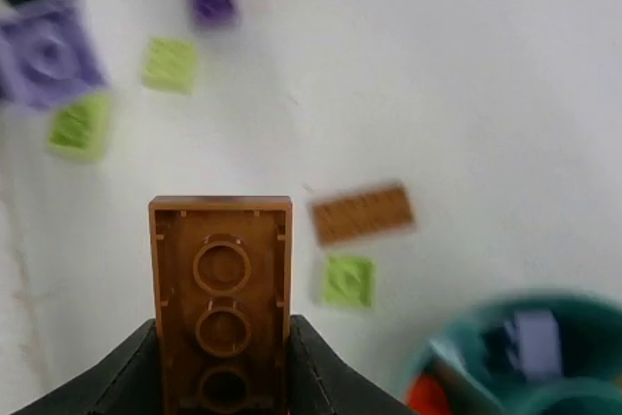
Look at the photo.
the small lime brick @ column 171, row 58 width, estimated (centimetres) = 4
real distance the brown lego @ column 221, row 248 to the small lime brick @ column 171, row 58 (centimetres) = 30
